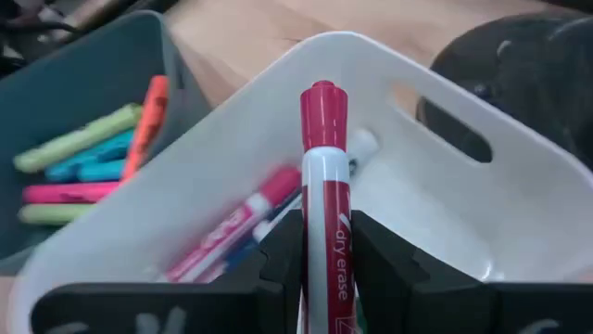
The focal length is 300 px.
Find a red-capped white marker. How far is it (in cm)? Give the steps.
Location: (323, 186)
Edges: (302, 207), (350, 207)
Span in the image = 350 - 302 = 48 px
Physical span ≈ 1.5 cm
Distance from the camera = focal length × physical span / span in the image = 300 × 1.5 / 48 = 9.4 cm
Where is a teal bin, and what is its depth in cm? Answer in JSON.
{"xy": [83, 102], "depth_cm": 24.8}
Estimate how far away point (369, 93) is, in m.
0.16
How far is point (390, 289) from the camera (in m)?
0.07
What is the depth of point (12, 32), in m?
0.34
